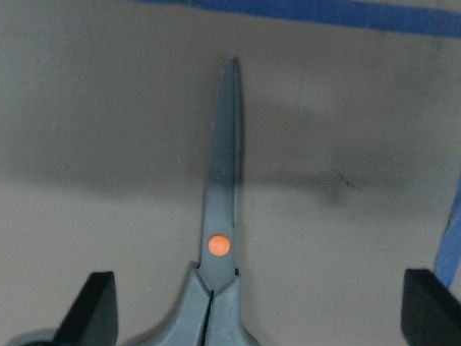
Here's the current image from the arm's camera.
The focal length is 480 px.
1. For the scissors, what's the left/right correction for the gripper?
About 1 inch to the left.
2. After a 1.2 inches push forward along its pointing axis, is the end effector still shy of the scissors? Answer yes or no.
yes
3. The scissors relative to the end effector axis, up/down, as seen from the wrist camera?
Moving 2 inches down aligns it.
